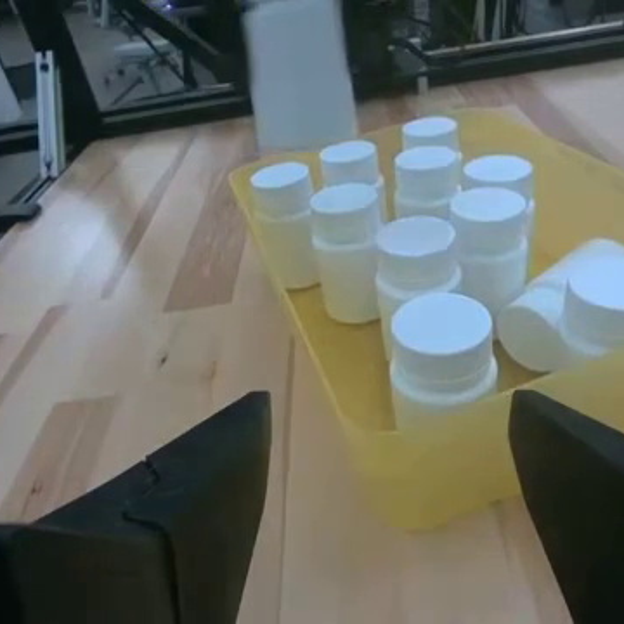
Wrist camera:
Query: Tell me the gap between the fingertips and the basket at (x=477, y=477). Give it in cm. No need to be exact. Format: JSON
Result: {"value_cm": 11}
